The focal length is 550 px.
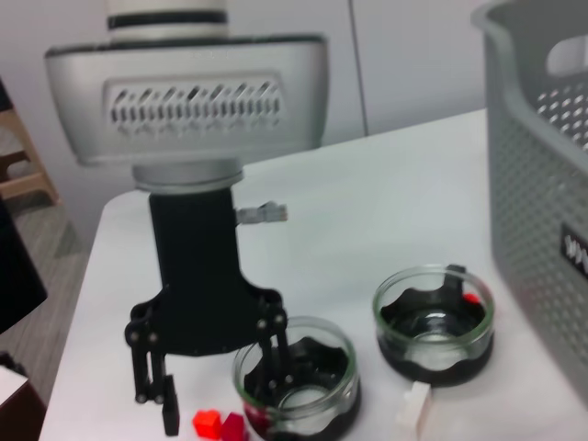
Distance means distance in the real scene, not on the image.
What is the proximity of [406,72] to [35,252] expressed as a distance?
1.817 m

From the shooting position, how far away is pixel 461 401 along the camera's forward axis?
1.124 ft

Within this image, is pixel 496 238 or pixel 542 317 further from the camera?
pixel 496 238

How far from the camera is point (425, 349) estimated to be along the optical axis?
33.2 centimetres

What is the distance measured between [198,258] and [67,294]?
1722 mm

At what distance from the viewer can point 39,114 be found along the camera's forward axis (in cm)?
62.4

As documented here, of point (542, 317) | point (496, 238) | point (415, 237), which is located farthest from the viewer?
point (415, 237)

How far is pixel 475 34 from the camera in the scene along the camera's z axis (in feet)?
2.098

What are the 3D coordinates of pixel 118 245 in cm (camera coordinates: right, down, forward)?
(-18.4, 2.3, 56.8)

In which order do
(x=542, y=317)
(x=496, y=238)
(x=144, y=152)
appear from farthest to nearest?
(x=496, y=238), (x=542, y=317), (x=144, y=152)

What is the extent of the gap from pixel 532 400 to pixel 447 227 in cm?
18.6

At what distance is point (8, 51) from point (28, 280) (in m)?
0.270

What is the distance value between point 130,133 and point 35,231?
7.259 feet

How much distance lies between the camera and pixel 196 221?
25.1 centimetres

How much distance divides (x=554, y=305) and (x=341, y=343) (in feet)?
0.416

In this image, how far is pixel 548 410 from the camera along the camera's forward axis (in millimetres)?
327

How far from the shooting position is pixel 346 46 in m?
0.623

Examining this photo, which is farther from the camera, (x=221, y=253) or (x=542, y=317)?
(x=542, y=317)

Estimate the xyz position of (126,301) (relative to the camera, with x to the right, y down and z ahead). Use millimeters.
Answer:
(-151, 69, 489)

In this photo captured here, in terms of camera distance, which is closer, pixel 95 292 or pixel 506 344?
pixel 506 344

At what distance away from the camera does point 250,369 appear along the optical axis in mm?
351

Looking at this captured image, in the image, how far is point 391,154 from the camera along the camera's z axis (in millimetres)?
618

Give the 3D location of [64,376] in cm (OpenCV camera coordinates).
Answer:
(-17.8, 11.6, 42.7)
